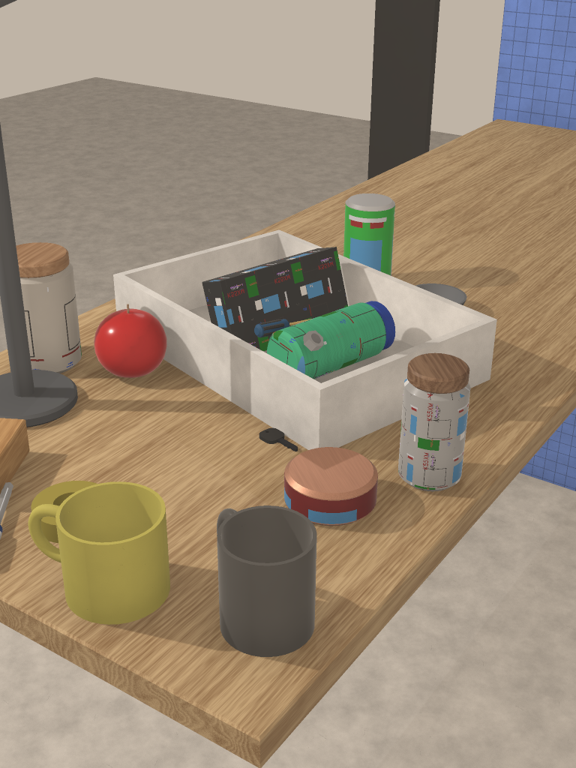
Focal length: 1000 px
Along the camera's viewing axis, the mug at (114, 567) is 0.8 metres out.
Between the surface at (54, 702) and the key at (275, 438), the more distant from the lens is the surface at (54, 702).
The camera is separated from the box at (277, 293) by 1.2 metres.
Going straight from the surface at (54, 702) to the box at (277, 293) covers 1.1 metres.
